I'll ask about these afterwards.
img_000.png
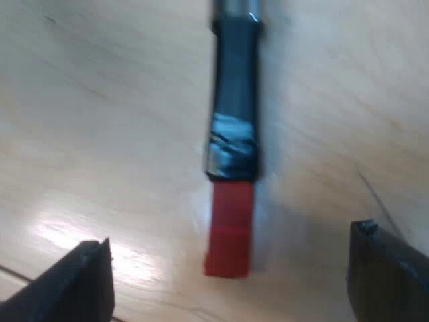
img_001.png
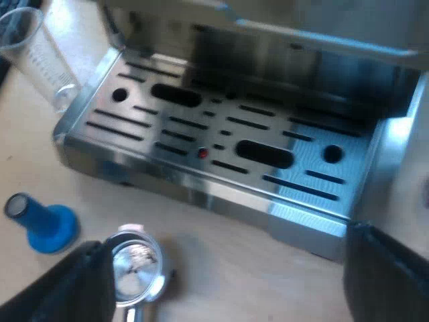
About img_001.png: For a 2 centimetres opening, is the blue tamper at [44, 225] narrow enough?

no

